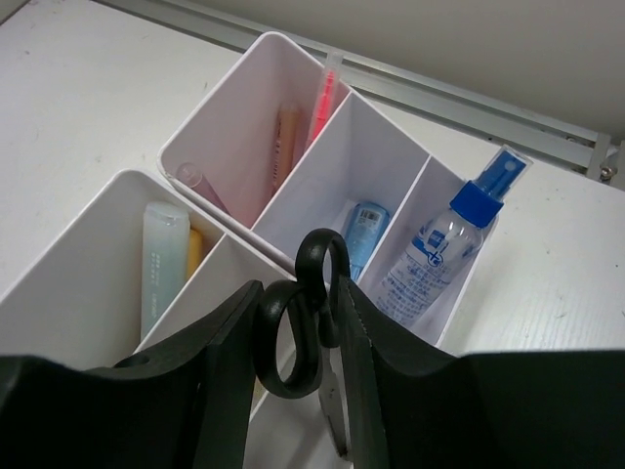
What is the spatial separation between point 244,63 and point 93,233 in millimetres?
105

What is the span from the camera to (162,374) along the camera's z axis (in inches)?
2.39

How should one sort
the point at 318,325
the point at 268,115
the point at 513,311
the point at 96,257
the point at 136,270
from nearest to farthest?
the point at 318,325
the point at 96,257
the point at 136,270
the point at 268,115
the point at 513,311

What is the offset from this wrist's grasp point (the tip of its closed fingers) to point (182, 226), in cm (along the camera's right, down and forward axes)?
(-5.5, -2.4, 2.7)

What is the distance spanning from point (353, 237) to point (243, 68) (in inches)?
5.22

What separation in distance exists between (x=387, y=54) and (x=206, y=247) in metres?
0.300

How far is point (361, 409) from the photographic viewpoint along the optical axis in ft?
0.270

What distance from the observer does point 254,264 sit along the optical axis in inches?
7.21

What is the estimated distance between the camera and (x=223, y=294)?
19.6 centimetres

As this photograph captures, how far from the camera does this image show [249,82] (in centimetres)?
19.6

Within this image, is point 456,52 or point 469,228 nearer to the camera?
point 469,228

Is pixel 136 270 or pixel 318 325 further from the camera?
pixel 136 270

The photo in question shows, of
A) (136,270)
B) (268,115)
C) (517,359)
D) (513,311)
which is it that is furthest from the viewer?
(513,311)

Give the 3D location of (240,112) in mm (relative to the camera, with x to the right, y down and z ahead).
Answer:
(-38, -65, 200)

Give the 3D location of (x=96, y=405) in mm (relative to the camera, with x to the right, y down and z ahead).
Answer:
(-25, 19, 44)

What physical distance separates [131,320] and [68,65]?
0.325m

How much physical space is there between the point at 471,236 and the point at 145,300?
0.171 metres

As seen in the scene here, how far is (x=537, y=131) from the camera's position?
1.125 feet

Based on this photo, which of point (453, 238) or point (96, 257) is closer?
point (96, 257)

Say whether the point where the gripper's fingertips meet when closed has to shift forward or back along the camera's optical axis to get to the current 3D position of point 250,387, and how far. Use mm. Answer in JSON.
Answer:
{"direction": "back", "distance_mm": 30}

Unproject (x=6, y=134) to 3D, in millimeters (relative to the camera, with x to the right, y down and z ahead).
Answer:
(-290, -97, 360)

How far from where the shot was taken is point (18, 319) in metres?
0.150

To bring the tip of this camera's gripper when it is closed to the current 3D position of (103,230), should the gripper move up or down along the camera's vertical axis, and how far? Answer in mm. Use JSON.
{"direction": "up", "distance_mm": 22}

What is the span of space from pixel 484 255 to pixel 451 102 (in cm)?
16.3

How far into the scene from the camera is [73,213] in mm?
319

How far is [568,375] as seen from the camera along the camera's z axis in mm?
33

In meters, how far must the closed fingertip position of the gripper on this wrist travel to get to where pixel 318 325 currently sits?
0.017
